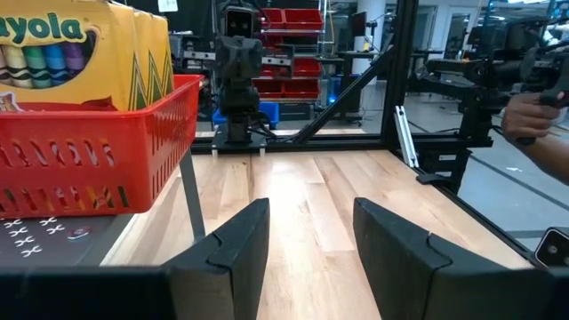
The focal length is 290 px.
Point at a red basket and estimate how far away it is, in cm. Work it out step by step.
Position in the image: (303, 19)
Edges: (284, 19), (322, 19)
Apparent size = 322 - 284 = 38 px
Real size ≈ 51.0 cm
Depth = focal length × real size / apparent size = 290 × 51.0 / 38 = 389.2 cm
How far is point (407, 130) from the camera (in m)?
0.645
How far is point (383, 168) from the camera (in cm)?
59.9
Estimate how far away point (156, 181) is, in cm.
15.2
